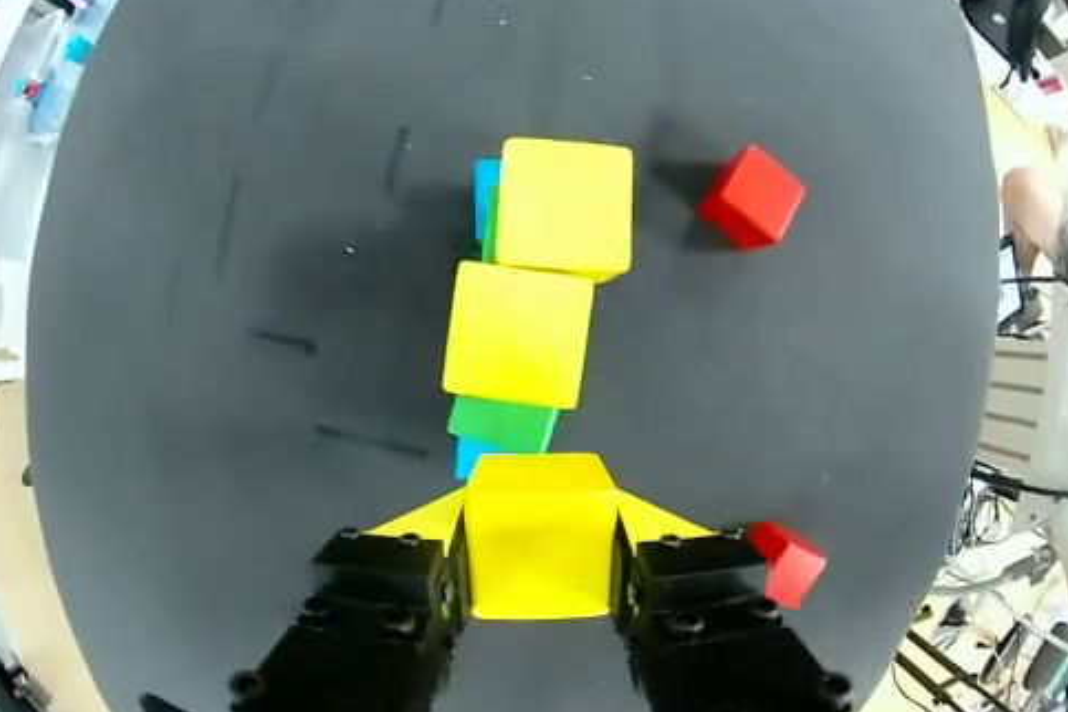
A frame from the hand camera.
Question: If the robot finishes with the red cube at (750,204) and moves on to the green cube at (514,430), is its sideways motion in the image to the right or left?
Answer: left

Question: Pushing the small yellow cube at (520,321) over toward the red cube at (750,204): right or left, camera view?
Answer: right

